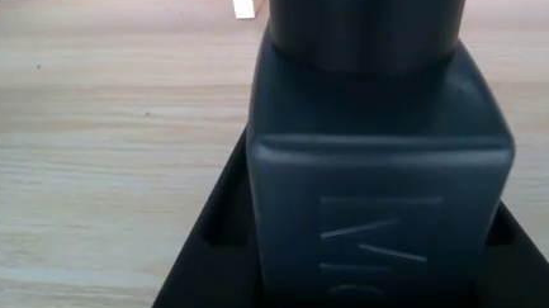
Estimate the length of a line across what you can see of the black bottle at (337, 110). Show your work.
Physical size ≈ 3.8 cm
Opposite edges: (250, 110), (498, 110)
Size in pixels = 498 − 250 = 248 px
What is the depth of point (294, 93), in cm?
6.5
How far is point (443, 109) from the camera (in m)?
0.062
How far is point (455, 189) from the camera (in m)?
0.060
